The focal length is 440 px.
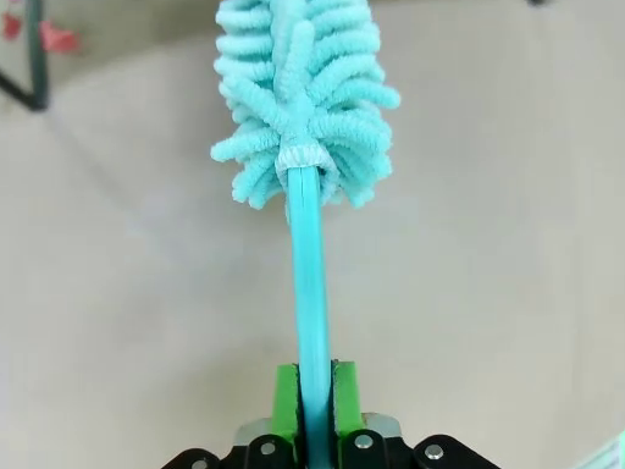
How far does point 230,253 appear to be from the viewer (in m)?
0.273

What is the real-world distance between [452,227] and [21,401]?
324 mm

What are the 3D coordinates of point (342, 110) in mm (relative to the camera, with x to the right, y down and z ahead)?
(10, -39, 136)

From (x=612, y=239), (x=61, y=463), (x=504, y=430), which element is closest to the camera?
(x=61, y=463)

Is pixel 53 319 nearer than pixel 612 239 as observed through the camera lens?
Yes

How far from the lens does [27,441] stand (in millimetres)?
243

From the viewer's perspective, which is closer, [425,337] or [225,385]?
[225,385]

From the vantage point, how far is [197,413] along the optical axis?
10.35 inches

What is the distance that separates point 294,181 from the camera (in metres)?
0.132

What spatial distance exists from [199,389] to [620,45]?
480mm

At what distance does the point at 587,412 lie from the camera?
305 millimetres

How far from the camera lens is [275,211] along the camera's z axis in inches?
10.95

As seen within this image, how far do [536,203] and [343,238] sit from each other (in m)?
0.153

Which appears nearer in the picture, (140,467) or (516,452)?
(140,467)

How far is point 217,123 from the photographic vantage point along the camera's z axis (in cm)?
27.7

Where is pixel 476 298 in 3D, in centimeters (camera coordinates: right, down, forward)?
(11.5, 4.3, 29.4)

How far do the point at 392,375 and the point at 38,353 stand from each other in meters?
0.240

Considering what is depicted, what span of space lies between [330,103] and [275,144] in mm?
21

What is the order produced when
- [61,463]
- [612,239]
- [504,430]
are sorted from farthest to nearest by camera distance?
[612,239] → [504,430] → [61,463]

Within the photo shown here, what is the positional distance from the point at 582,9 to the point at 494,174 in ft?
0.716

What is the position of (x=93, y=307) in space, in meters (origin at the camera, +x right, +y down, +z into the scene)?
(-0.140, 0.045, 0.258)

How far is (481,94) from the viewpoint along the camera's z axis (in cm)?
30.5

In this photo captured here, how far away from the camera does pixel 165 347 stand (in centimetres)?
26.3
